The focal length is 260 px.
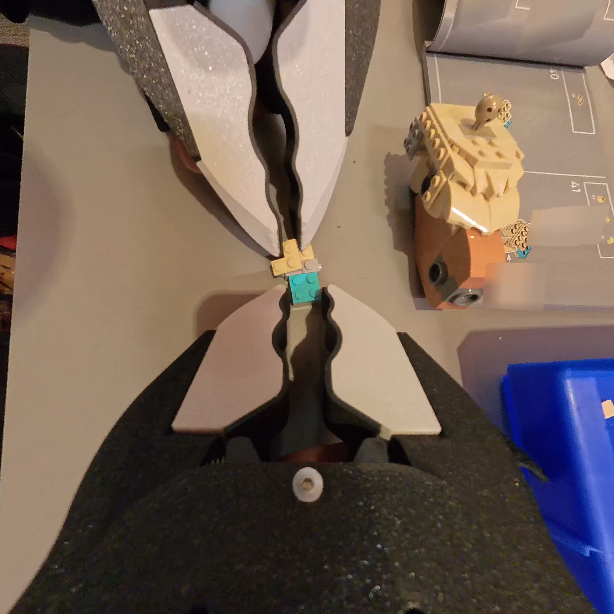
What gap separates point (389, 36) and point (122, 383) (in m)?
0.294

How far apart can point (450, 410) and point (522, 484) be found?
0.019m

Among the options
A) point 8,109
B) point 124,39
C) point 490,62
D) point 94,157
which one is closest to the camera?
point 124,39

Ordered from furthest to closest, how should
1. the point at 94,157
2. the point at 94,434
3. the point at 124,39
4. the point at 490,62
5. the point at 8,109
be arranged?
the point at 8,109
the point at 490,62
the point at 94,157
the point at 94,434
the point at 124,39

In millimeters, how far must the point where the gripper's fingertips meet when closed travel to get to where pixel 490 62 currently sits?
221

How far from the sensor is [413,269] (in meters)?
0.158

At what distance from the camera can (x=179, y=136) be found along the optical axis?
0.314 ft

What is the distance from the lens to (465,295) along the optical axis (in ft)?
0.397

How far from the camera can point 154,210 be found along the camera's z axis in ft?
0.497

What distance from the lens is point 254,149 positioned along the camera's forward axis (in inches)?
4.09

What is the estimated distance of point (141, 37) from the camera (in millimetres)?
81

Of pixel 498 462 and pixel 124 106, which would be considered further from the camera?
pixel 124 106

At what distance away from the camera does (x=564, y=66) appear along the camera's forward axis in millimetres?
194

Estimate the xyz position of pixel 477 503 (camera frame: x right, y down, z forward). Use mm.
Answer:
(34, 39, 51)

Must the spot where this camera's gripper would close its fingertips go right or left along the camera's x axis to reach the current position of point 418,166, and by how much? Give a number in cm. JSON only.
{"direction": "right", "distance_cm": 6.8}

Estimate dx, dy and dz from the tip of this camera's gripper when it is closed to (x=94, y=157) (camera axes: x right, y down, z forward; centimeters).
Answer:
(-12.8, -8.0, 1.1)

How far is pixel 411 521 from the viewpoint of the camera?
4.5 cm

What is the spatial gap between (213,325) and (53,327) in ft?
0.266

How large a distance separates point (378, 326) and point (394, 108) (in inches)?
6.75

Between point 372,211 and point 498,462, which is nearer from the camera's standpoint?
point 498,462

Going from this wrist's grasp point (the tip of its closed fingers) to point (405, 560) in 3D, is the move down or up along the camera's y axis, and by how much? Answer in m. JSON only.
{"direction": "down", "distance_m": 0.050}

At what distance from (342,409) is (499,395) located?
0.424 feet

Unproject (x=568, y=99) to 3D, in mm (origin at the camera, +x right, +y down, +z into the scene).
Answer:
(192, -152, 189)

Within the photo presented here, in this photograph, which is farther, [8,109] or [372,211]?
[8,109]

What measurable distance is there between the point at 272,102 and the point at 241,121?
0.119 feet

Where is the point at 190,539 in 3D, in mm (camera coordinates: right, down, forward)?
(-19, 38, 43)

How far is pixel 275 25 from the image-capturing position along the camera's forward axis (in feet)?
0.333
